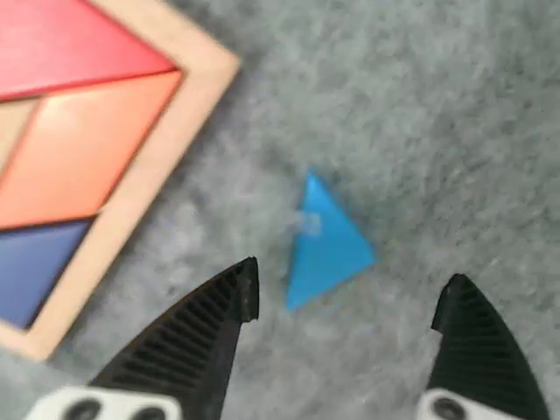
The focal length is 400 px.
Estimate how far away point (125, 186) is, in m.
0.11
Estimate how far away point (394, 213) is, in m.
0.13
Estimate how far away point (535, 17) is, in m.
0.10
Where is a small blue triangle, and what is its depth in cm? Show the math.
Location: (325, 244)
Opposite edges: (294, 239), (372, 253)
Apparent size = sqrt((372 - 294)^2 + (253 - 239)^2) = 79 px
True size: about 2.5 cm
Depth = focal length * true size / apparent size = 400 * 2.5 / 79 = 12.7 cm
